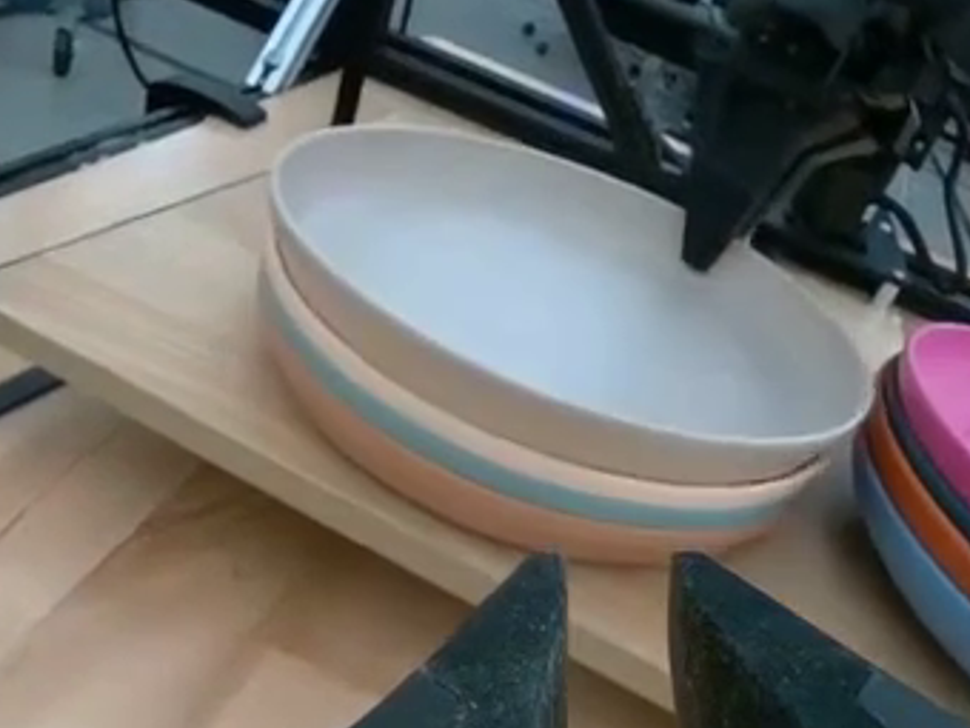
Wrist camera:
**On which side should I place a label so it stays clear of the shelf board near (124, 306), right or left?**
right

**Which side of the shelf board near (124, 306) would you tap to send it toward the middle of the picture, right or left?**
left

